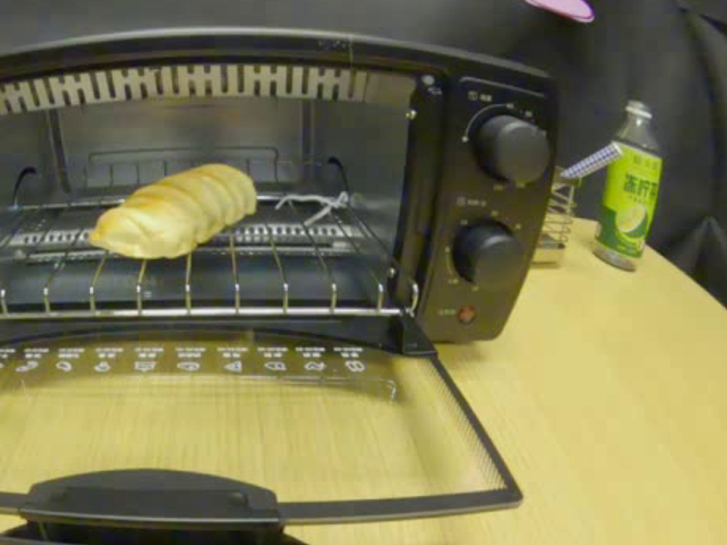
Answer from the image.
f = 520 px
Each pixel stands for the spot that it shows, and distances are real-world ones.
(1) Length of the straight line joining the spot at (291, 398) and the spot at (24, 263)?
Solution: 18.9 centimeters.
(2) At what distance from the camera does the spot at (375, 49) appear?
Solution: 20.7 centimeters.
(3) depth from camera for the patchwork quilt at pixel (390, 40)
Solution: No patchwork quilt in this image.
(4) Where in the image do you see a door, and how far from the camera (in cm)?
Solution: (173, 432), 20.6 centimeters
